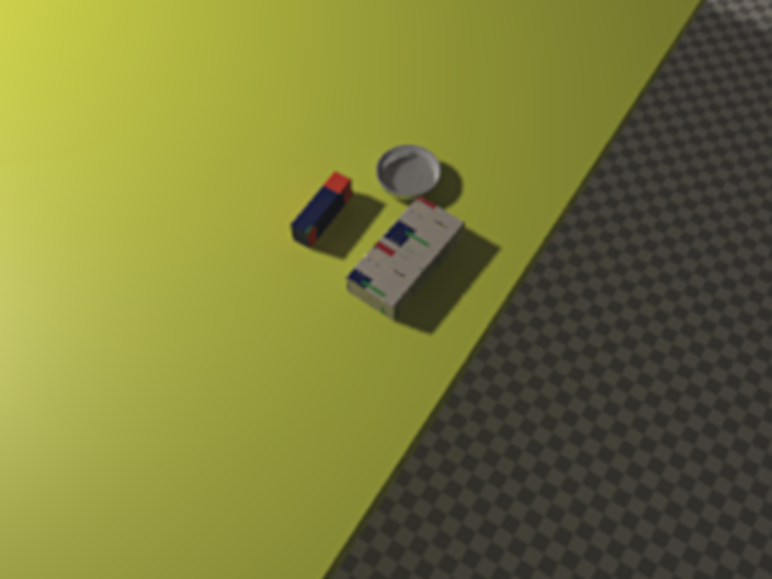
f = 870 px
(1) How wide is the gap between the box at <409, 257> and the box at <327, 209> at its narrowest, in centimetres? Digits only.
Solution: 6.2
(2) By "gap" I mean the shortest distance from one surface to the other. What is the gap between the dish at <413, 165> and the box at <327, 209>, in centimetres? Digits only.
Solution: 2.9
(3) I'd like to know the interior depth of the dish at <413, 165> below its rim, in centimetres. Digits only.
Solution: 1.4
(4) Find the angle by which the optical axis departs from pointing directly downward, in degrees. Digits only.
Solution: 31
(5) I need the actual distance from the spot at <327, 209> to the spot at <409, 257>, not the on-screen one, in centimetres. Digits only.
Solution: 10.2
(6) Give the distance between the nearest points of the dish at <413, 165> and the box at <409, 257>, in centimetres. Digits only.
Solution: 0.8
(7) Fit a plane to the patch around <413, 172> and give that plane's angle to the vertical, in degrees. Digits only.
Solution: 89
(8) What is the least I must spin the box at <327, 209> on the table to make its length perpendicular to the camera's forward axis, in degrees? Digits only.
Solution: 58
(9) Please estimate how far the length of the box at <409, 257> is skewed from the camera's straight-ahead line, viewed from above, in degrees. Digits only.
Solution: 38
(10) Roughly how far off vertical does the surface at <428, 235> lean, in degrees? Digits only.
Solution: 90
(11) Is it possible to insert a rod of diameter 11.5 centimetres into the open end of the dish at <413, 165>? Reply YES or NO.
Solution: NO
